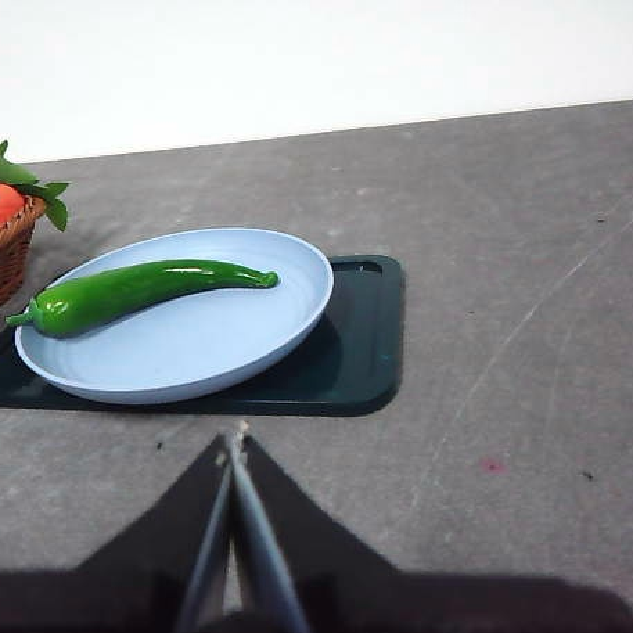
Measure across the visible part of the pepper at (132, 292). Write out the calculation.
True size ≈ 15.6 cm
Opposite edges: (8, 323), (242, 265)
Size in the image = √((242 − 8)² + (323 − 265)²) = 241 px
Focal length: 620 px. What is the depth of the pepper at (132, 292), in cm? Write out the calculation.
Distance from the camera = focal length × true size / size in the image = 620 × 15.6 / 241 = 40.1 cm
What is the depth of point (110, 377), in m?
0.369
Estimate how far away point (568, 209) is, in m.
0.452
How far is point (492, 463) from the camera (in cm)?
27.3
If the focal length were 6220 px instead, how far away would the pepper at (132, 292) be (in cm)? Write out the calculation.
Distance from the camera = focal length × true size / size in the image = 6220 × 15.6 / 241 = 402.6 cm
